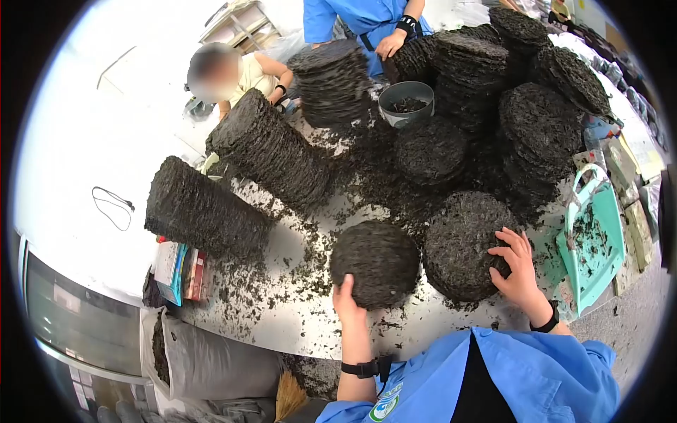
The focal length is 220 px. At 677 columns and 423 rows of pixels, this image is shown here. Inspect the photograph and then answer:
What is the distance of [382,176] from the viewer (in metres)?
0.645

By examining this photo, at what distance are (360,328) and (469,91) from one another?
637 mm

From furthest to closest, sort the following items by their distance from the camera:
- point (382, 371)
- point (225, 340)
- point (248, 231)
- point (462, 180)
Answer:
point (225, 340) → point (248, 231) → point (462, 180) → point (382, 371)

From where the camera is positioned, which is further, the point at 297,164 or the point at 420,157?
the point at 297,164

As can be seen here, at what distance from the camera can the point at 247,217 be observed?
73.3 centimetres

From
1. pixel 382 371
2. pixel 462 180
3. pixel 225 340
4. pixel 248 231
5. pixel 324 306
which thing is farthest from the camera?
pixel 225 340

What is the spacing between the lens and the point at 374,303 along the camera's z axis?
17.48 inches

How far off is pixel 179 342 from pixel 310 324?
0.789m

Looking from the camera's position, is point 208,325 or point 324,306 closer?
point 324,306

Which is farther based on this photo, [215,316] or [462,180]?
[215,316]

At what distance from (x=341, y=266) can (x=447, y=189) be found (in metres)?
0.341

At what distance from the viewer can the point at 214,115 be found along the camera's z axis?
1473 millimetres

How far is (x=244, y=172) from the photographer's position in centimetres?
54.6

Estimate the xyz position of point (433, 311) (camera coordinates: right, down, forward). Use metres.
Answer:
(0.205, 0.215, 0.445)

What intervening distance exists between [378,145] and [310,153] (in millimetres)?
225

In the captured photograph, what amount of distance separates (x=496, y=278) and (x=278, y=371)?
1.443 m

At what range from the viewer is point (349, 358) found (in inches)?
14.86

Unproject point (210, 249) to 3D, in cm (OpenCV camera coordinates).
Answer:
(-60.0, 13.7, 82.5)

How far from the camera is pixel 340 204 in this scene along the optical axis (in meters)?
0.686

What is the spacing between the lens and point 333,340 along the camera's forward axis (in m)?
0.519

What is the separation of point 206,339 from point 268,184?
97.3 cm

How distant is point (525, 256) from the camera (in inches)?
11.33

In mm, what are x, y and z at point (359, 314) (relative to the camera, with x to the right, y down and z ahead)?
(29, 203, 430)
